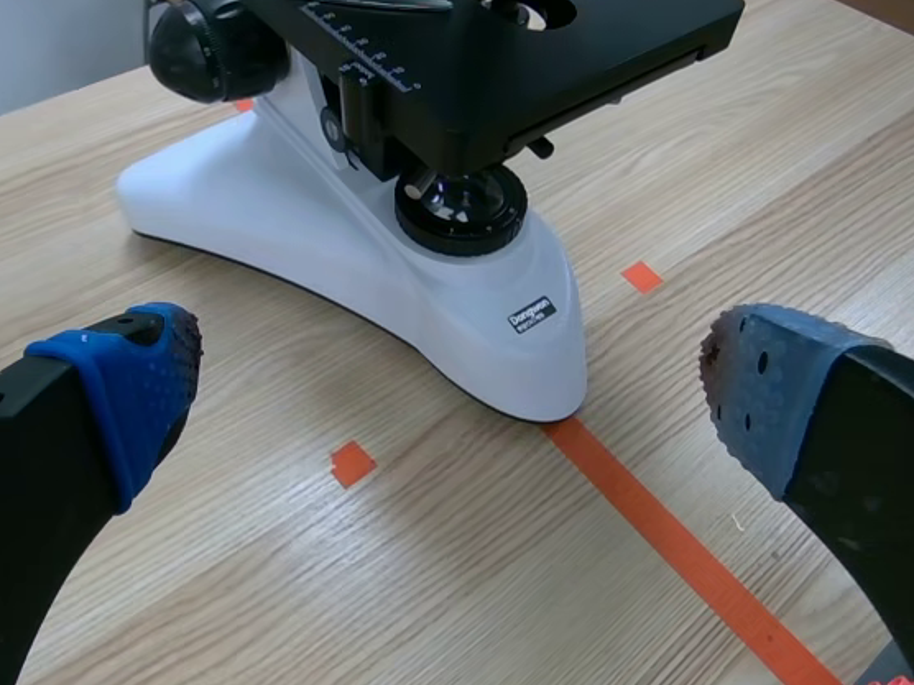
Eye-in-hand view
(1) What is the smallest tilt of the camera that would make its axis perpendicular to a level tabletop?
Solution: 36°.
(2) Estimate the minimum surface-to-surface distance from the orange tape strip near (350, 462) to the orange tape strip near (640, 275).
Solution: 197 millimetres.
